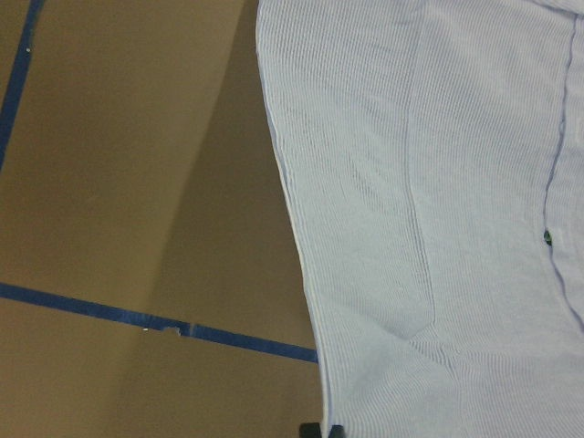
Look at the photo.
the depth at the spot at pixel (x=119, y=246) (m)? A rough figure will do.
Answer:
0.30
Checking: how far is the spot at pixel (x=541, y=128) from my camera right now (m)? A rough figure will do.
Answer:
0.35
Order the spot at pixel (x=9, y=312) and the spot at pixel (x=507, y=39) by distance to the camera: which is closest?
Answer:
spot at pixel (x=9, y=312)
